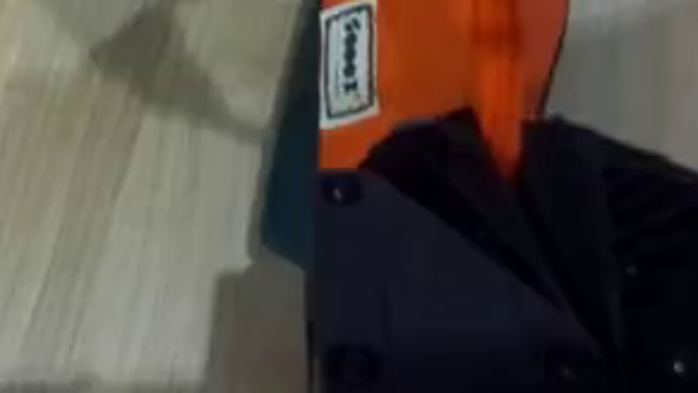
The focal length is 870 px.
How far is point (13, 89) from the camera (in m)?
0.29
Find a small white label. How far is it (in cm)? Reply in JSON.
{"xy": [351, 97], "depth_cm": 23.3}
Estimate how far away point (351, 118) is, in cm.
23.2
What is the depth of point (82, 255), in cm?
27.0
